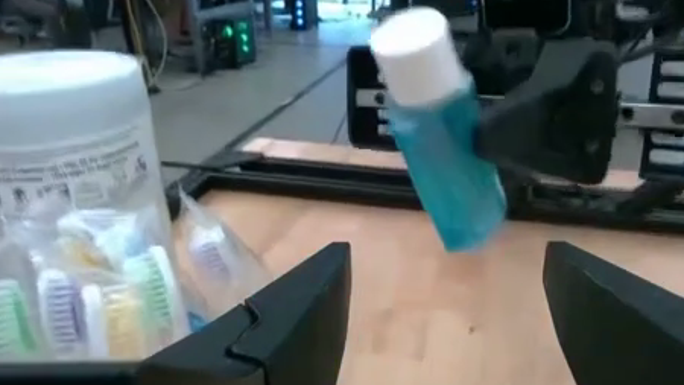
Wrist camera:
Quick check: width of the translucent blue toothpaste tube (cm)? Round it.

3 centimetres

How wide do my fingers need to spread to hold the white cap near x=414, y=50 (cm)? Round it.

2 centimetres

